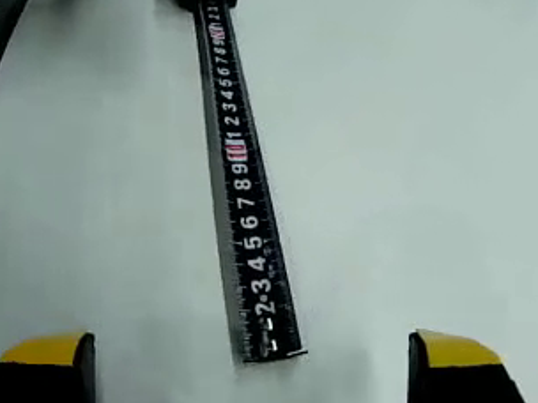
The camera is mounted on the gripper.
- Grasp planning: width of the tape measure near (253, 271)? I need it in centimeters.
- I'd say 2.5 cm.
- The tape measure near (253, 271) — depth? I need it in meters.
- The depth is 0.153 m.
